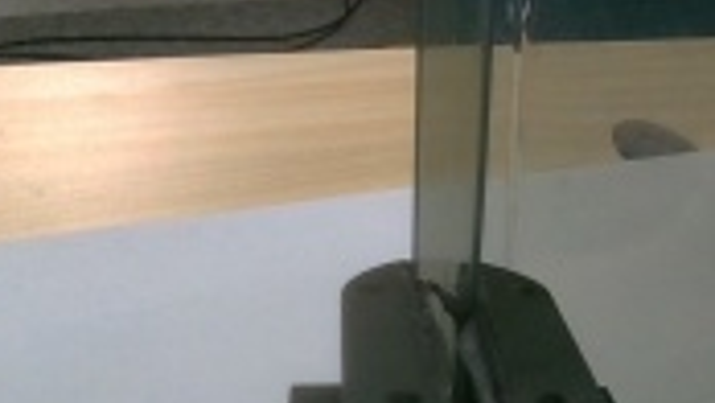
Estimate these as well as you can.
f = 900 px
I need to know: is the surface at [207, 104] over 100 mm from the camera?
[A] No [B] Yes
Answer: [B]
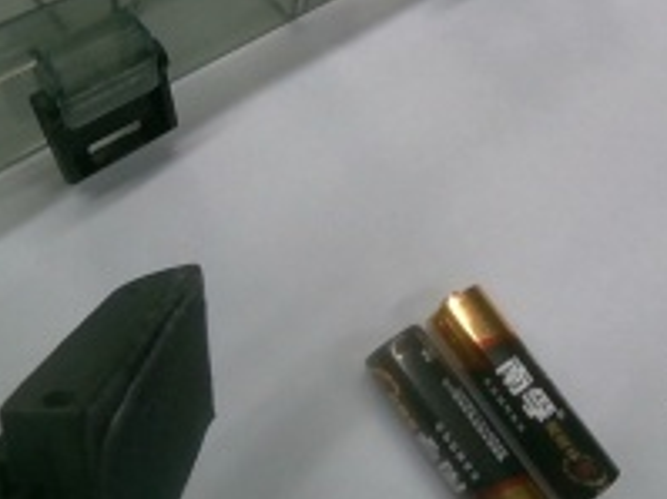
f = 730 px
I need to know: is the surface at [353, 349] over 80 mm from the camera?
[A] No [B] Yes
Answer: [B]
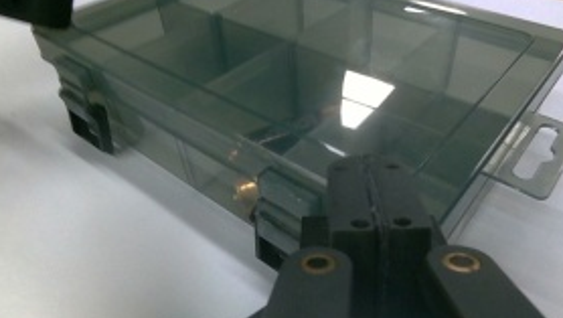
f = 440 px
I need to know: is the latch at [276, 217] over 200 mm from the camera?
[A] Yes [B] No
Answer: [B]
